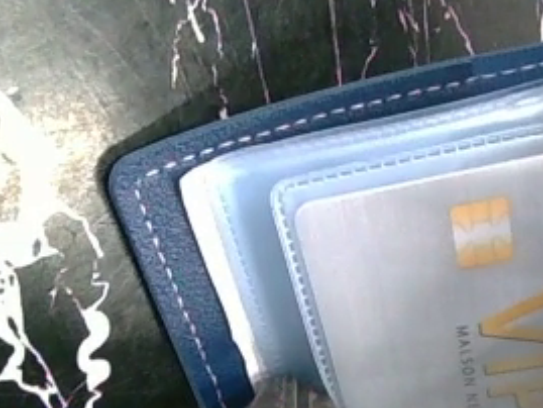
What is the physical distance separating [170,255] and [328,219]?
0.086 ft

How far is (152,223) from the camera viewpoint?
4.97 inches

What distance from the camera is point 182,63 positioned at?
0.126m

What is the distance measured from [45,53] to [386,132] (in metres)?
0.051

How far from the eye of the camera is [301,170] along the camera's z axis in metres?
0.125

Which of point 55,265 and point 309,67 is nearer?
point 55,265

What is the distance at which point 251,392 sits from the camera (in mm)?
143

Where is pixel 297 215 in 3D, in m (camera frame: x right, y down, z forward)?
(0.004, 0.002, 0.125)

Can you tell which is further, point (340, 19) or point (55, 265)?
point (340, 19)

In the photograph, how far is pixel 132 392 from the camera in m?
0.132

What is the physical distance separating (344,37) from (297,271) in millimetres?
43

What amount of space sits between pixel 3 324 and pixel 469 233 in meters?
0.071

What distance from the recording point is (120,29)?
0.119m

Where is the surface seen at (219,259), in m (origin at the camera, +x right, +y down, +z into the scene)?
(-0.009, 0.009, 0.132)

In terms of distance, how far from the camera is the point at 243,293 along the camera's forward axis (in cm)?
13.5

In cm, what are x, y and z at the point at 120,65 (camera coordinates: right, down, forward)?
(-2.2, -2.0, 12.0)

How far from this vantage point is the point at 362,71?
148mm

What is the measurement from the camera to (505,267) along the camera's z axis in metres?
0.123

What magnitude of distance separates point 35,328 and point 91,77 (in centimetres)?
3.8
